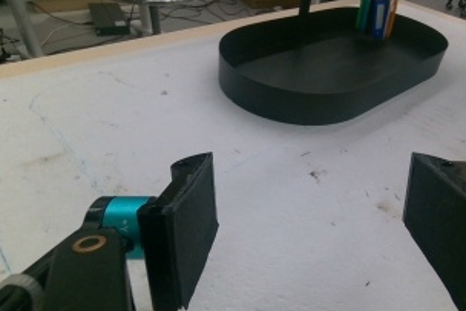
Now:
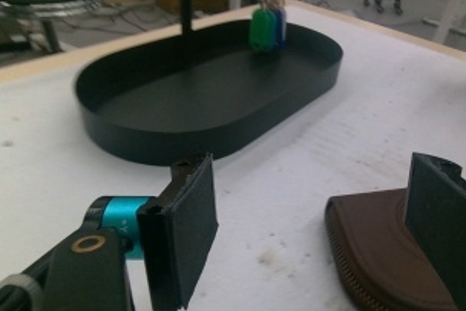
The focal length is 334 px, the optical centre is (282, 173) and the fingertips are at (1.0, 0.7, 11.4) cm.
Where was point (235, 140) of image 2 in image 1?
[351, 108]
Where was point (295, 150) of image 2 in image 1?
[402, 125]
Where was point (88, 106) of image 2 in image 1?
[230, 63]
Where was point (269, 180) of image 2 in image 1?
[380, 146]
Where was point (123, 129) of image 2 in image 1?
[260, 86]
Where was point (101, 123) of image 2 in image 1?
[239, 79]
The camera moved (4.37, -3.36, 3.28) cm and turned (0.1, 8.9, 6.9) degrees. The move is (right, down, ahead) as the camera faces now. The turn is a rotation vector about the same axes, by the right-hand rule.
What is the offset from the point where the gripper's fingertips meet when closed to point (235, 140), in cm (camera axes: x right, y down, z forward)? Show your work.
Same point in image 1: (351, 108)
Lens distortion: small
Without the rotation = (351, 108) rotated by (-0.1, -8.9, -6.9) degrees = (290, 105)
Disparity in x = 290 - 235 = 55 px
Pixels from centre = 290 - 282 = 8 px
Depth = (focal length · move right - pixels from centre · move ahead) / disparity = (334 · 4.37 - 8 · 3.28) / 55 = (1459.58 - 26.24) / 55 = 1433.34 / 55 = 26.1 cm
Right of the camera = (x - centre x) · depth / focal length = (235 - 282) · 26.1 / 334 = -3.7 cm
Down from the camera = (y - centre y) · depth / focal length = (140 - 173) · 26.1 / 334 = -2.6 cm
From the fingertips = (right, down, depth) - fingertips = (-3.7, -2.6, 26.1) - (1.0, 0.7, 11.4) = (-4.7, -3.3, 14.7) cm
Would the fingertips close on that exact spot? no
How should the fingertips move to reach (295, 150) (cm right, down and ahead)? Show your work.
Same point in image 1: (402, 125)
Lens distortion: small
Without the rotation = (402, 125) rotated by (-0.1, -8.9, -6.9) degrees = (340, 117)
Disparity in x = 340 - 295 = 45 px
Pixels from centre = 340 - 282 = 58 px
Depth = (focal length · move right - pixels from centre · move ahead) / disparity = (334 · 4.37 - 58 · 3.28) / 45 = (1459.58 - 190.24) / 45 = 1269.34 / 45 = 28.2 cm
Right of the camera = (x - centre x) · depth / focal length = (295 - 282) · 28.2 / 334 = 1.1 cm
Down from the camera = (y - centre y) · depth / focal length = (150 - 173) · 28.2 / 334 = -1.9 cm
From the fingertips = (right, down, depth) - fingertips = (1.1, -1.9, 28.2) - (1.0, 0.7, 11.4) = (0.1, -2.6, 16.8) cm
Would the fingertips close on that exact spot? no
